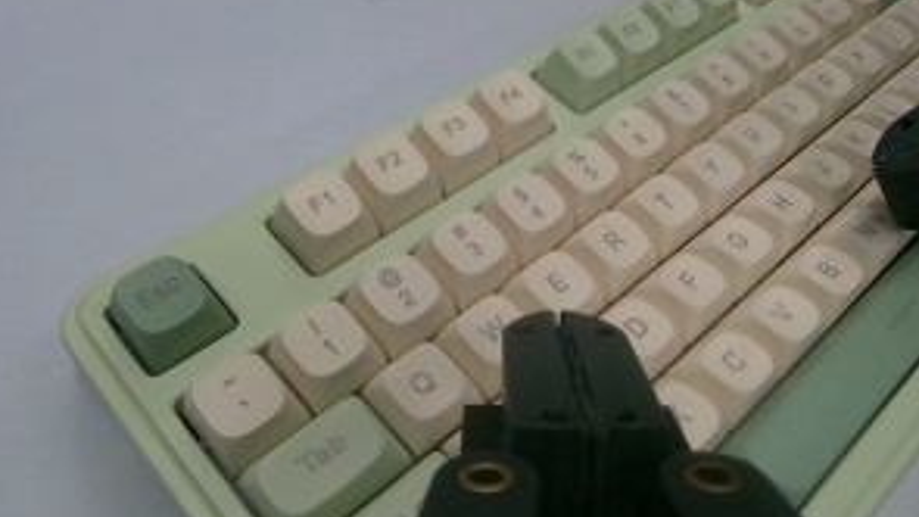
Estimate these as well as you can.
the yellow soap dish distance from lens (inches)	no yellow soap dish in view
width of the Esc key (inches)	0.8
